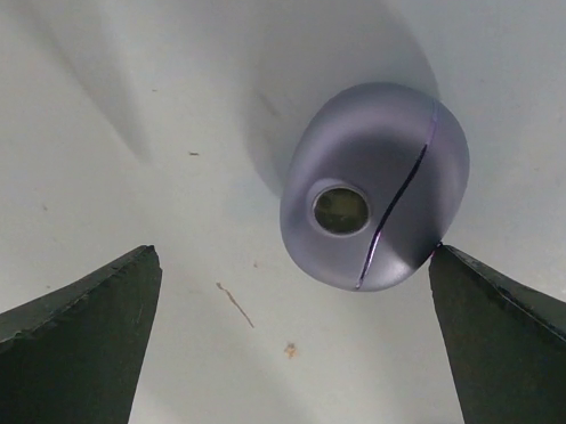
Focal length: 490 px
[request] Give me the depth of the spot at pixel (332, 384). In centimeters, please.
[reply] 21.0 cm
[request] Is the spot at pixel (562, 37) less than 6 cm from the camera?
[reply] no
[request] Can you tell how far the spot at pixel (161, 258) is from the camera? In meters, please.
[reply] 0.181 m
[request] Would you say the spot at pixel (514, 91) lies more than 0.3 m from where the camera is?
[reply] no
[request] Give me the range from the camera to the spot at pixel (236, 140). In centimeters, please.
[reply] 15.2 cm
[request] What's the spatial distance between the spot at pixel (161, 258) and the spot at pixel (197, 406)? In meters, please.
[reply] 0.086 m
